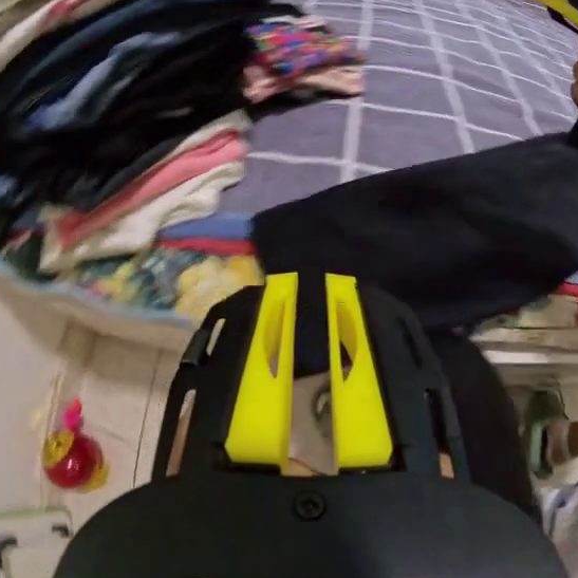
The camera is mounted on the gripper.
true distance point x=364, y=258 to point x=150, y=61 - 354 millimetres.
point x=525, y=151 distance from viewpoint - 414 millimetres.
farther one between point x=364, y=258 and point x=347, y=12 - Point x=347, y=12.
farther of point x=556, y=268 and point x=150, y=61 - Point x=556, y=268.
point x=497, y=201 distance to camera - 367 millimetres.
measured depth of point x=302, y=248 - 364 millimetres.
